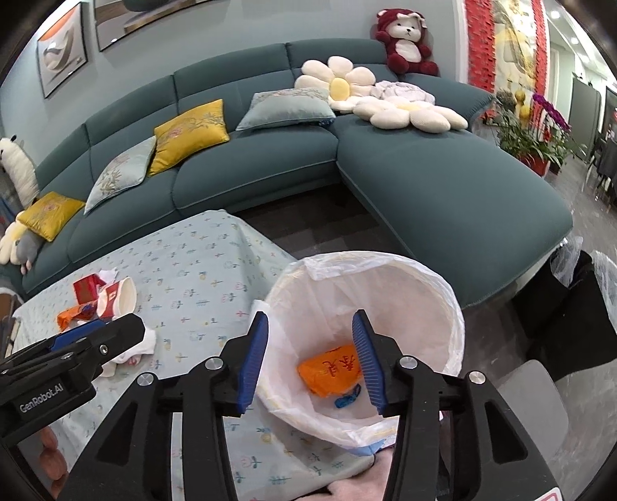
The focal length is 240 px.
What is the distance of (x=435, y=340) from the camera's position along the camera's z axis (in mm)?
278

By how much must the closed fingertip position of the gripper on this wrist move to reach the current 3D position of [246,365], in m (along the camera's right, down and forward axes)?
(-0.025, 0.004, -0.047)

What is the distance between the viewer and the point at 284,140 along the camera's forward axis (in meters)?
0.874

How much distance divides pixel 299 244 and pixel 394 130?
62.3 cm

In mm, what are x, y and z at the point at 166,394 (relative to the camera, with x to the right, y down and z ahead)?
(-50, 48, 63)

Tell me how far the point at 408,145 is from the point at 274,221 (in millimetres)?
724

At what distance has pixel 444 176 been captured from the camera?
0.557 m

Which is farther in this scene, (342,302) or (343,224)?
(343,224)

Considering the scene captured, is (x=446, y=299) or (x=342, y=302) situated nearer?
(x=446, y=299)

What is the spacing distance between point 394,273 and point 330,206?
922mm

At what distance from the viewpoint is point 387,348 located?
0.088m

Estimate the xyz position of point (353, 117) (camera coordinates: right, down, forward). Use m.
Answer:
(0.207, -0.671, 0.978)

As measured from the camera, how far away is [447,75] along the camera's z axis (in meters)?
1.060

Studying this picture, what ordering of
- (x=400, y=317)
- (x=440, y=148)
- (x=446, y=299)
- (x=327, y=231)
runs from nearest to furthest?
(x=446, y=299) < (x=400, y=317) < (x=440, y=148) < (x=327, y=231)

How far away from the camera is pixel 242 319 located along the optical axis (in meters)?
0.315

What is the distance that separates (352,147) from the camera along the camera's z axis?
0.809 m

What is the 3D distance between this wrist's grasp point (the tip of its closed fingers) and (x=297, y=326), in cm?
23.6

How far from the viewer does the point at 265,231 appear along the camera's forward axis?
113.3 cm

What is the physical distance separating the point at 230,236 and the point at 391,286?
30.6 cm

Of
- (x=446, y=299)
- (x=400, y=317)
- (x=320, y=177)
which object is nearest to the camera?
(x=446, y=299)

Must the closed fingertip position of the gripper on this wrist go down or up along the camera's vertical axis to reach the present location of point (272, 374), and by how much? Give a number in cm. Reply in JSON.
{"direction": "down", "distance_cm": 9.5}

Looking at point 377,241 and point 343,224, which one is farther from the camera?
point 343,224

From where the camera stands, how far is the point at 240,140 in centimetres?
90.8

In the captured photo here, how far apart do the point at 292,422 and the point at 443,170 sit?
68.9 cm

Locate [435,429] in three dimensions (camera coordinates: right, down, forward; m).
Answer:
(0.035, 0.047, 0.046)

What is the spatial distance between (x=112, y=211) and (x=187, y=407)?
1.128 metres

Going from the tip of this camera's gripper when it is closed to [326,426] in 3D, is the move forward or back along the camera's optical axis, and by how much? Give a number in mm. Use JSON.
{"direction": "forward", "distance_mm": 56}
